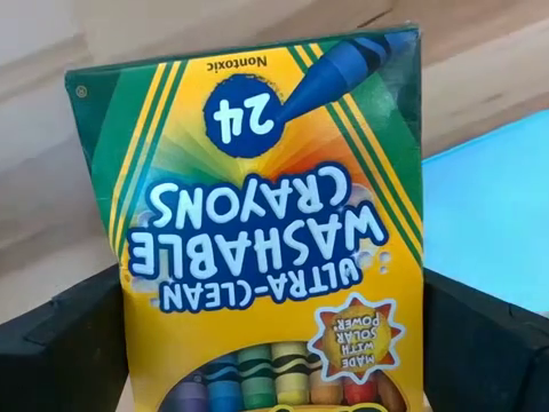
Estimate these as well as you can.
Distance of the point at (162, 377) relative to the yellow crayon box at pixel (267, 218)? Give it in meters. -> ~0.043 metres
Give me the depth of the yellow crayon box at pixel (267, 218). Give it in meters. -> ~0.079 metres
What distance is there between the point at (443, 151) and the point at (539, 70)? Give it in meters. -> ~0.049 metres
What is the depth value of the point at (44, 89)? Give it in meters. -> ~0.129 metres
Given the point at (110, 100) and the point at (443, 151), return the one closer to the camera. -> the point at (110, 100)
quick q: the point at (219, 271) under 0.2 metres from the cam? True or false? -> true
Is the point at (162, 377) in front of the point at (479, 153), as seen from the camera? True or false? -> true
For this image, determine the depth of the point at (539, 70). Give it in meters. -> ~0.155 metres
